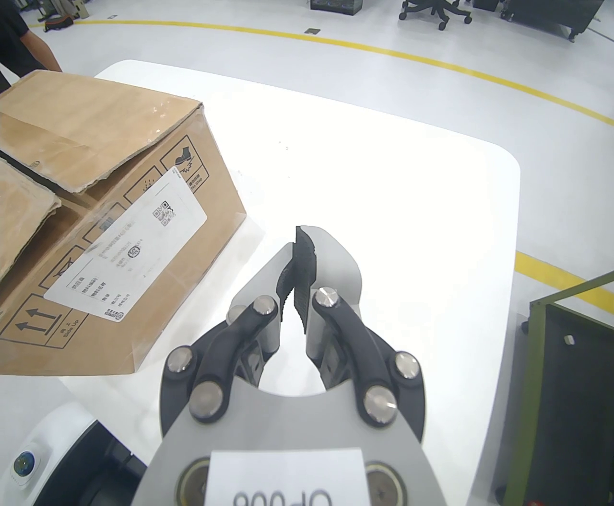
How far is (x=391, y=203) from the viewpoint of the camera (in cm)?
32.2

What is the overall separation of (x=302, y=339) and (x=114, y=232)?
0.20 metres

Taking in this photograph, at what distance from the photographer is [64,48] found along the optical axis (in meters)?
2.24

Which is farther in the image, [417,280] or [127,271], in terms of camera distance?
[417,280]

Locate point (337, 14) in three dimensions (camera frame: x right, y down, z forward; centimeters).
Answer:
(39.9, -224.0, 205.8)

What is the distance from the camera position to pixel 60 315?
154 millimetres

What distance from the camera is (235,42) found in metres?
1.90

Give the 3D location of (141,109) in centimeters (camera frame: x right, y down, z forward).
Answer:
(-12.8, -11.4, 18.4)

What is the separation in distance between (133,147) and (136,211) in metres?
0.05

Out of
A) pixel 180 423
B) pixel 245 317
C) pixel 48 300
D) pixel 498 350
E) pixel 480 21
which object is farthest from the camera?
pixel 480 21

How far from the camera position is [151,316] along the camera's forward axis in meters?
0.24

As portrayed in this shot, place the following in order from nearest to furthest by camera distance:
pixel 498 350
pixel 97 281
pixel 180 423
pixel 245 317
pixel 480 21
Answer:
pixel 180 423, pixel 245 317, pixel 97 281, pixel 498 350, pixel 480 21

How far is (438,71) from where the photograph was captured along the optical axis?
1.54 m

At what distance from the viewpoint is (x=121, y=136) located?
0.17 metres

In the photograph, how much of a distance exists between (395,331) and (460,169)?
0.27m

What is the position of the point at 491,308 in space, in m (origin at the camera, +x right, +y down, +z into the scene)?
(0.222, 0.071, 0.249)

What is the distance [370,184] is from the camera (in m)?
0.34

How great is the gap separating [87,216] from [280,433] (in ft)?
0.57

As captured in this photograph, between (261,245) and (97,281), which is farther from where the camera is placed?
(261,245)

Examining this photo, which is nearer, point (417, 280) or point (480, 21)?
point (417, 280)

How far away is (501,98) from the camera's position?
1379 millimetres

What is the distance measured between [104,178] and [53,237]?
0.159ft

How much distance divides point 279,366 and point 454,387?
7.03 inches
